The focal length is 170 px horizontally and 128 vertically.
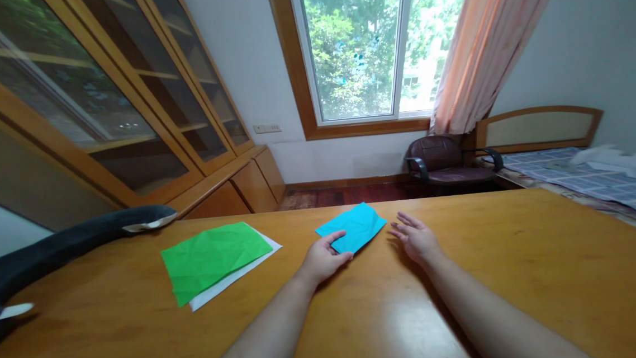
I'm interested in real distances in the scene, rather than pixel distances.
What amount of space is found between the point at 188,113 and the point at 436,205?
2090 mm

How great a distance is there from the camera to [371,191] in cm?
189.1

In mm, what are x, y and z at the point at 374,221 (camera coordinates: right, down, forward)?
(153, 151, 449)

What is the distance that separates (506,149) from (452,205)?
1.590 m

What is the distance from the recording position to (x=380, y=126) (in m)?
1.632

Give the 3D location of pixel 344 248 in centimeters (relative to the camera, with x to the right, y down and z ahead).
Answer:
(5.8, 20.3, 36.8)

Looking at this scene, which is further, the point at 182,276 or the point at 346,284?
the point at 182,276

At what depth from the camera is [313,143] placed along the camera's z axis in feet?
5.834

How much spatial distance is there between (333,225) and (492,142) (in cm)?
199.5

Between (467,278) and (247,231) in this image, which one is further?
(247,231)

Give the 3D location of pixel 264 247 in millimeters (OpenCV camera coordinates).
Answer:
(-136, 237, 465)

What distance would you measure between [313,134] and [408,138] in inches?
37.98

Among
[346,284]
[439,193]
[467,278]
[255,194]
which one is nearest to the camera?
[467,278]

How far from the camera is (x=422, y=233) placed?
1.063 ft

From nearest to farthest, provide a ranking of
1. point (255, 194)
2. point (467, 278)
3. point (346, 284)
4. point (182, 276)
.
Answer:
point (467, 278)
point (346, 284)
point (182, 276)
point (255, 194)

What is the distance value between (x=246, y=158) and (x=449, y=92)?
1.722 meters

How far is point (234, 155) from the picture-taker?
138.8 centimetres

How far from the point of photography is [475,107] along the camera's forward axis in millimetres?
1322

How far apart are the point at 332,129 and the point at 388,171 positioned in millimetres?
869

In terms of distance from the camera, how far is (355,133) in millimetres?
1716

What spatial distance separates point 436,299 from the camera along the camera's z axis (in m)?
0.273

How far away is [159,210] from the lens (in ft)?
2.191

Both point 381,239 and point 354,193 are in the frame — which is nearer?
point 381,239
